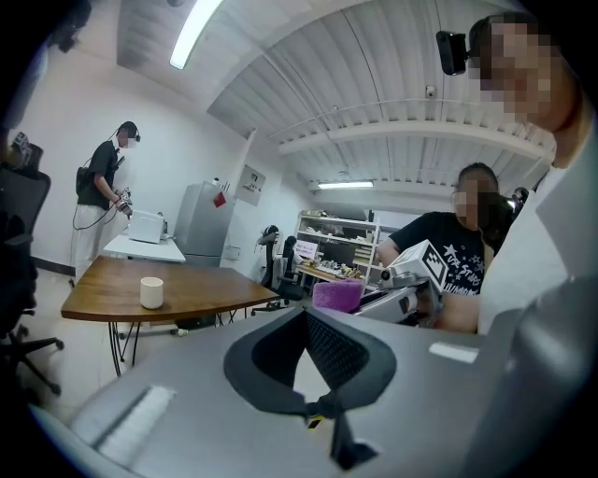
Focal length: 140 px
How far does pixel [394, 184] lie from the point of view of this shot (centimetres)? About 329.3 cm.
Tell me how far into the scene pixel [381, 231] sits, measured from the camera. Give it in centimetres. About 345.1 cm.
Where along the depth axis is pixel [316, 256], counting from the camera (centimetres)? About 353.0 cm.
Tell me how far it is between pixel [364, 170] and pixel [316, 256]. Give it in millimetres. About 2539 mm.
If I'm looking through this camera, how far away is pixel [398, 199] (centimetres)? About 359.9 cm.
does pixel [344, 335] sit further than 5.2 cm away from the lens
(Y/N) Y.
